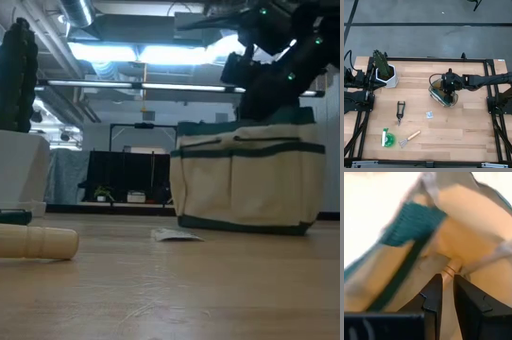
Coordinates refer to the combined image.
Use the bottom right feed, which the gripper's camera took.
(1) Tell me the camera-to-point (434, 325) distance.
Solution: 5.9 cm.
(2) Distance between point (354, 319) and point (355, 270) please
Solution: 18.8 cm.
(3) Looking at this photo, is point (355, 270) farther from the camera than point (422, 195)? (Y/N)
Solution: N.
